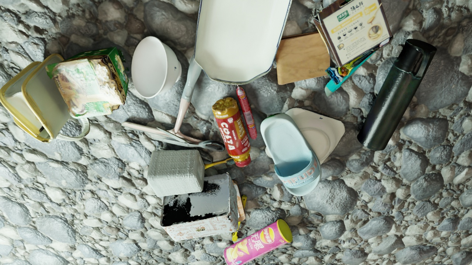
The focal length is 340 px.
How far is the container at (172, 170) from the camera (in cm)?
81.4
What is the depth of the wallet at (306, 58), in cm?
69.7
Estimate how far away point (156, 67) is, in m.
0.641
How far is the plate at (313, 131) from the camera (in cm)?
81.9
